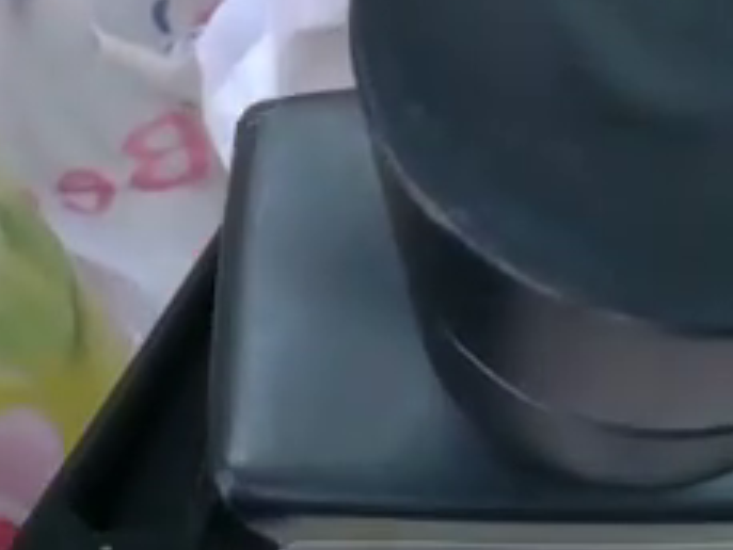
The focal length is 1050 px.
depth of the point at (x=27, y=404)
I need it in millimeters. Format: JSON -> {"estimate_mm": 132}
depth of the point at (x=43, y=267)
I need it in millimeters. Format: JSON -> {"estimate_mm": 149}
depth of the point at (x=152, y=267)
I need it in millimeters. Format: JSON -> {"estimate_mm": 203}
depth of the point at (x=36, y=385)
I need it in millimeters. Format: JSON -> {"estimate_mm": 135}
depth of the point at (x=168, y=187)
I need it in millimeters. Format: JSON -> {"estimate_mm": 209}
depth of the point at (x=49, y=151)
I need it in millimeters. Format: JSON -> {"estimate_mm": 211}
